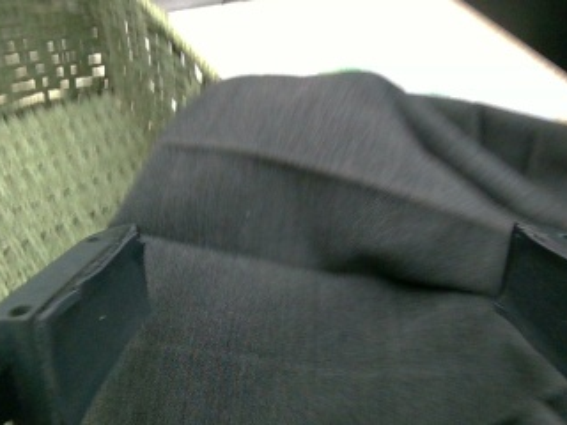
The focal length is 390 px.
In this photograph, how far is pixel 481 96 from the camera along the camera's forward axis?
0.45 metres

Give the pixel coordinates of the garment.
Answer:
(309, 193)

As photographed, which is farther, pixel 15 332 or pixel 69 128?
pixel 69 128

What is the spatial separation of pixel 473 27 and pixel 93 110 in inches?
21.14

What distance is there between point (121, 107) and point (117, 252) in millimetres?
273

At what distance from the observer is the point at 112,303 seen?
0.262 ft

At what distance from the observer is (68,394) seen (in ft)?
0.20

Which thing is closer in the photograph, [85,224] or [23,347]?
[23,347]

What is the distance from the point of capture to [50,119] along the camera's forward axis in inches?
11.71

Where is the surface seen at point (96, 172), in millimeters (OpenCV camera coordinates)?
(-137, -29, 282)

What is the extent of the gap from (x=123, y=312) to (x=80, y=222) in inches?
7.92

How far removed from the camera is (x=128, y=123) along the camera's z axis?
0.31 meters

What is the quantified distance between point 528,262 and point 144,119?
0.925 ft

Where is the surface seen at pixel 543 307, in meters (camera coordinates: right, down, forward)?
(0.055, 0.020, 0.080)

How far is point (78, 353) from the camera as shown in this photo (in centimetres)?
6.6

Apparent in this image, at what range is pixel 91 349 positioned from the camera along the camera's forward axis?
2.77 inches

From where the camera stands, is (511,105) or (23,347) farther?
(511,105)

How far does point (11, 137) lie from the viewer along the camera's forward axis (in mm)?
281
